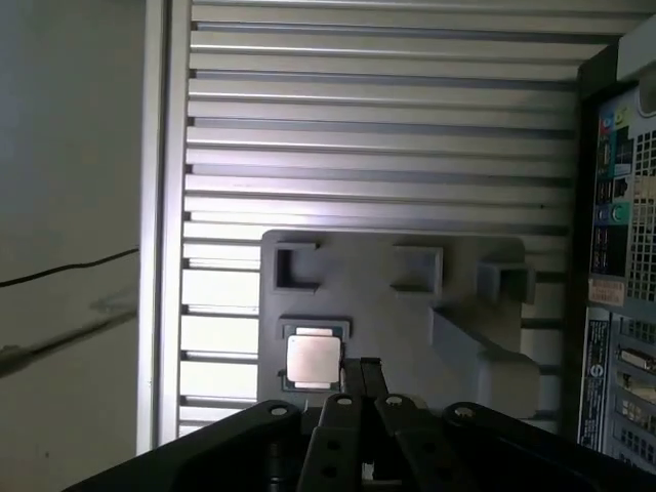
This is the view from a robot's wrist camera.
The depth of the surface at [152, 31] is 336 mm.
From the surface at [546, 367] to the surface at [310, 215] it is 238 mm.
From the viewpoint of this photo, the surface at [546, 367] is 341 mm away.
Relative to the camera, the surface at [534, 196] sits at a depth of 335 mm.
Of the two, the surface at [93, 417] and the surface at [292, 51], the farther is the surface at [93, 417].
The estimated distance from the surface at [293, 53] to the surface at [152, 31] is 121 mm.
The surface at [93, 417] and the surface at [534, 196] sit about 1343 mm from each other.
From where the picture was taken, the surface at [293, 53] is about 334 mm away.
